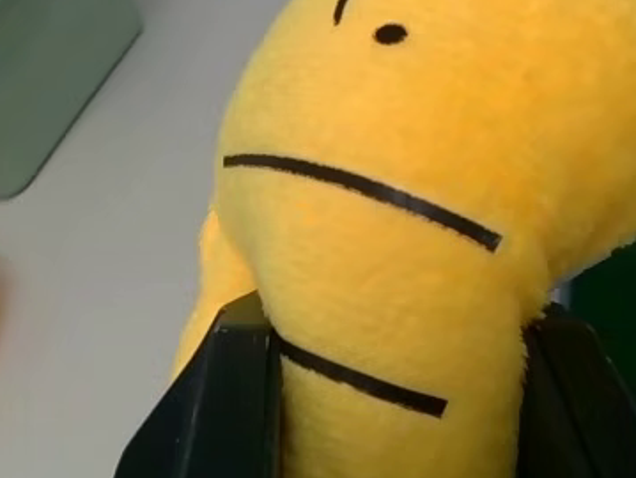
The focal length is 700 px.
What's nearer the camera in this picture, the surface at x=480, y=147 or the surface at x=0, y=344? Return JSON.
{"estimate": "surface at x=480, y=147"}
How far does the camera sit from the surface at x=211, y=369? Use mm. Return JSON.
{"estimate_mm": 71}
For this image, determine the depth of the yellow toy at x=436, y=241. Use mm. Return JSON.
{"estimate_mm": 69}
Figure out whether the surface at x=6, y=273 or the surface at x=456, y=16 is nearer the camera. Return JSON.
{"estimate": "surface at x=456, y=16"}
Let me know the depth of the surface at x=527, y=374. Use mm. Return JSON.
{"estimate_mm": 75}
